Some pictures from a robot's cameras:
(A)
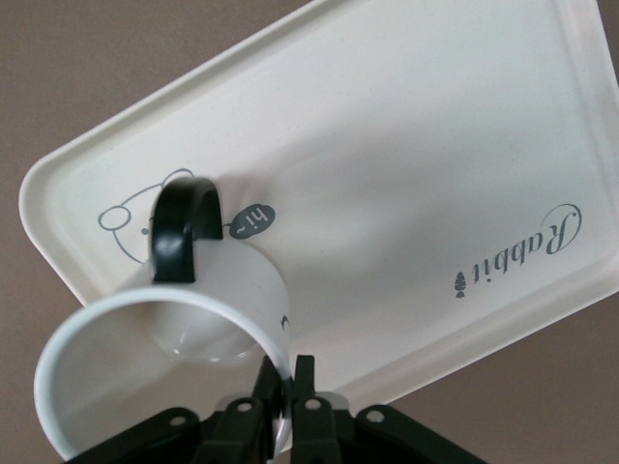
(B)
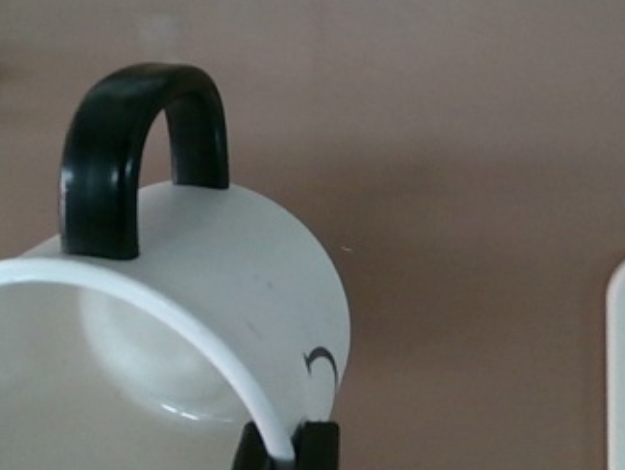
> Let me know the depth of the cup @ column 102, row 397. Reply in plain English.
Relative to the camera, the cup @ column 102, row 397 sits at a depth of 0.225 metres.
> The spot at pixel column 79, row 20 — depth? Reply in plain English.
From where the picture was taken, the spot at pixel column 79, row 20 is about 0.448 metres away.
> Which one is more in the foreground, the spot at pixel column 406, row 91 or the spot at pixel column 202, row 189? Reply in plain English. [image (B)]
The nearer to the camera, of the spot at pixel column 406, row 91 and the spot at pixel column 202, row 189, is the spot at pixel column 202, row 189.
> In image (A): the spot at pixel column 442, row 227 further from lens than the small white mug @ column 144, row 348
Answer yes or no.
Yes
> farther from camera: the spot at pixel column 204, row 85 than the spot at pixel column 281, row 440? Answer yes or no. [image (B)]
Yes
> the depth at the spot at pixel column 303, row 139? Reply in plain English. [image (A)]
Measured from the camera, the spot at pixel column 303, row 139 is 0.199 metres away.
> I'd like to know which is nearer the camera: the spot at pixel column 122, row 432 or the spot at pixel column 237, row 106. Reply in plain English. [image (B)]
The spot at pixel column 122, row 432 and the spot at pixel column 237, row 106 differ in depth, and the closer of them is the spot at pixel column 122, row 432.
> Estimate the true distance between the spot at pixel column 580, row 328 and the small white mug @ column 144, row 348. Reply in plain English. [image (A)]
The estimated distance from the small white mug @ column 144, row 348 to the spot at pixel column 580, row 328 is 0.266 metres.
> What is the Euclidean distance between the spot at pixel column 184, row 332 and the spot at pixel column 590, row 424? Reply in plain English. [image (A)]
The spot at pixel column 590, row 424 lies at a distance from the spot at pixel column 184, row 332 of about 0.288 metres.
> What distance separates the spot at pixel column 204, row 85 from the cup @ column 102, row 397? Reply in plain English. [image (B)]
The spot at pixel column 204, row 85 and the cup @ column 102, row 397 are 0.103 metres apart.
